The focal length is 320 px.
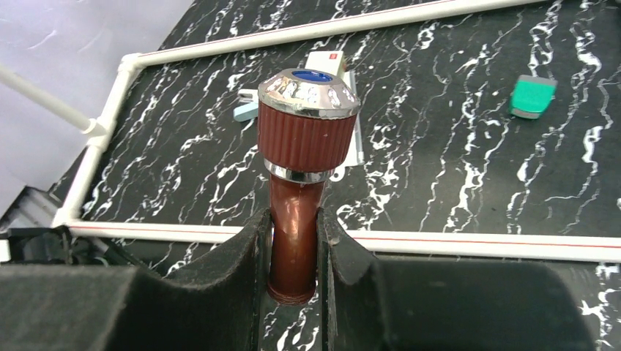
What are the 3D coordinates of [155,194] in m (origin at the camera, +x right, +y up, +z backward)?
(-0.269, -0.028, -0.546)

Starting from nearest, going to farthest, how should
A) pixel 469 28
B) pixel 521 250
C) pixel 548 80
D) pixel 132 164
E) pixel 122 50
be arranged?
pixel 521 250 → pixel 548 80 → pixel 469 28 → pixel 132 164 → pixel 122 50

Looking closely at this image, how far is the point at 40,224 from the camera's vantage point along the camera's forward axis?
0.610 metres

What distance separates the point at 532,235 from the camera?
356 mm

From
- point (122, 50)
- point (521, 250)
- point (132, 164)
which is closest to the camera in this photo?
point (521, 250)

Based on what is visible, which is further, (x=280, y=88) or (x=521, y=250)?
(x=521, y=250)

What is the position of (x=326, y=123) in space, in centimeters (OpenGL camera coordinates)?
(0.5, 1.8, -10.7)

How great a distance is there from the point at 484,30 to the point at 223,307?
1.856ft

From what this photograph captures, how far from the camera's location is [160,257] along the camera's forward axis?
1.613ft

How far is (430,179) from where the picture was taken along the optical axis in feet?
1.364

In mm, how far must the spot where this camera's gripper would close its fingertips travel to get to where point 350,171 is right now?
313

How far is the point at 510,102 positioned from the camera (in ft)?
1.370

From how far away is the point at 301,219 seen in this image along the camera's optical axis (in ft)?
0.411

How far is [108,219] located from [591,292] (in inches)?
27.11

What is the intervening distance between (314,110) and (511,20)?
526 millimetres

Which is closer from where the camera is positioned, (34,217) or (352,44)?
(352,44)

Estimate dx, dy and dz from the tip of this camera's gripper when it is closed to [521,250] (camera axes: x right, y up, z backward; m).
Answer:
(0.233, -0.060, -0.189)

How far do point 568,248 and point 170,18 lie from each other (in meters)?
0.915

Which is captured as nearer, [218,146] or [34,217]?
[218,146]

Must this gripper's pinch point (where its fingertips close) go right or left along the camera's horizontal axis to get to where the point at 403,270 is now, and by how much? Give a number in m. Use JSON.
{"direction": "right", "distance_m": 0.018}

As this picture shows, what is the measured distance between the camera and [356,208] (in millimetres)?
430

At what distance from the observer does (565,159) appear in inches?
14.85

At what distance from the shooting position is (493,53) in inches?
18.20

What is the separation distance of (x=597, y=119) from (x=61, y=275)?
0.522 meters

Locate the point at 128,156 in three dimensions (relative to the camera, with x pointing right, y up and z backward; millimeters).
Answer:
(-350, 44, -605)

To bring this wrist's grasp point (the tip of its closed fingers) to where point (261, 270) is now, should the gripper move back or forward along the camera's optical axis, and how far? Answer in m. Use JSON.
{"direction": "back", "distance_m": 0.039}

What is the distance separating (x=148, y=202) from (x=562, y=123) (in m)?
0.624
